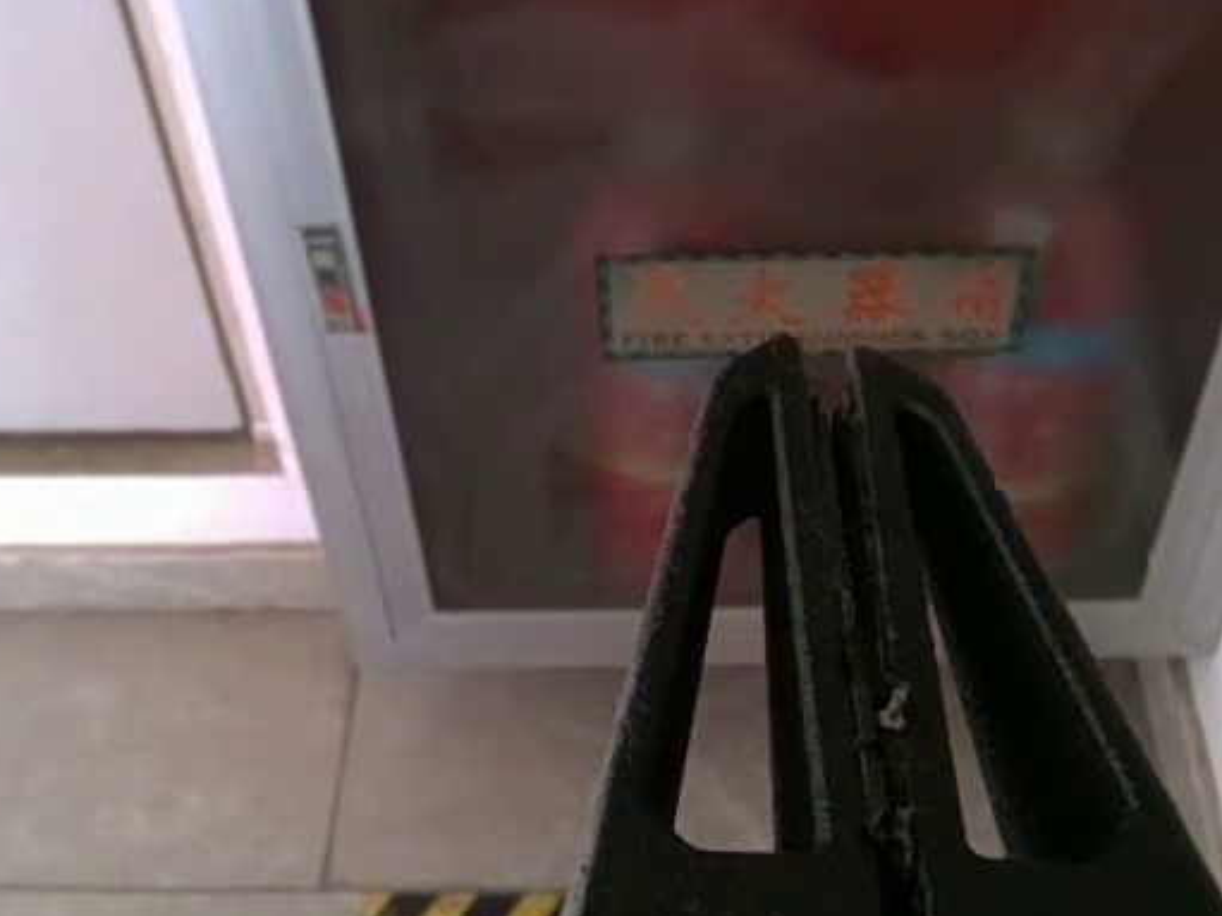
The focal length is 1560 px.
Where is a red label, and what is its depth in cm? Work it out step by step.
Location: (814, 300)
Edges: (599, 308), (1031, 299)
Size in pixels = √((1031 − 599)² + (308 − 299)²) = 432 px
Physical size ≈ 28.3 cm
Distance = focal length × physical size / size in pixels = 1560 × 28.3 / 432 = 102.2 cm
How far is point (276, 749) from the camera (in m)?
1.421
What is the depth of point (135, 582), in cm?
150.0
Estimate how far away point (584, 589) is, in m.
1.233
